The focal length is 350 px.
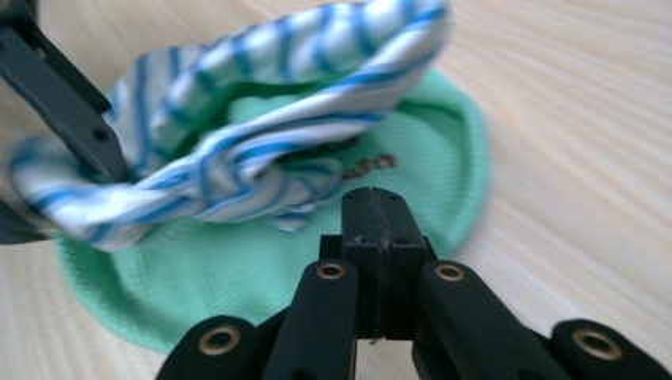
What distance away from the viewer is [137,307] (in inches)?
4.24

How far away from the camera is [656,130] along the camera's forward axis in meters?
0.144

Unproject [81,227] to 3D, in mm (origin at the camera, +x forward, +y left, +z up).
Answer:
(87, 65, -10)

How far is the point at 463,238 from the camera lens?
119 mm

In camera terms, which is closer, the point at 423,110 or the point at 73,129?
the point at 73,129

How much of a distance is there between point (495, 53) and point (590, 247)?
4.10 inches

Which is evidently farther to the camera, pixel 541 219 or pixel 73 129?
pixel 541 219

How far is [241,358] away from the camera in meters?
0.052

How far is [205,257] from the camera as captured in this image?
113 millimetres

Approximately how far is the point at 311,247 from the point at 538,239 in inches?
3.36

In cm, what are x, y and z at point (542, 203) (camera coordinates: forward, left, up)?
(13.4, -8.1, -0.5)

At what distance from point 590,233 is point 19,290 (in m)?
0.228

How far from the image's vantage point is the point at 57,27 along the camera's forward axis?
0.230 meters

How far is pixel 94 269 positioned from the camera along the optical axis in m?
0.115

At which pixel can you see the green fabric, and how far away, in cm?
[240,269], 10.7 cm

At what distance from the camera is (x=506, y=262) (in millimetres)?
126

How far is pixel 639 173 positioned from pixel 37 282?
0.250 metres

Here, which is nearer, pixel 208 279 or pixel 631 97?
pixel 208 279
